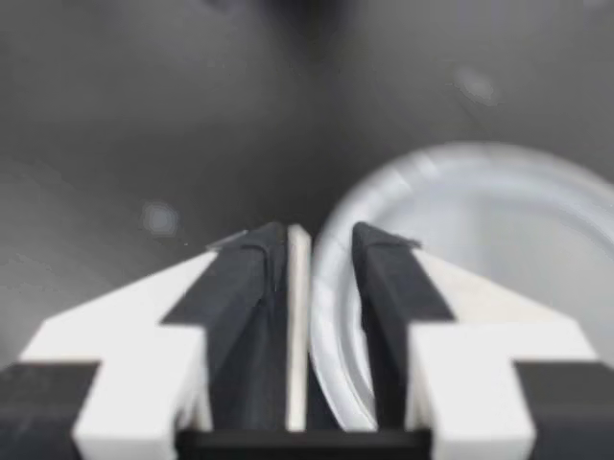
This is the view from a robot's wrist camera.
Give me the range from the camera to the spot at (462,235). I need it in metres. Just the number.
0.422
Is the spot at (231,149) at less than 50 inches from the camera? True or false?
true
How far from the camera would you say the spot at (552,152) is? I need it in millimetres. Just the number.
450
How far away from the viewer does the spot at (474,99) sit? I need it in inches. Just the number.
19.0
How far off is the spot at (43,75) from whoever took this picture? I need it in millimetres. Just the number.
528
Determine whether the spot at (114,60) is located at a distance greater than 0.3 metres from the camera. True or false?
true
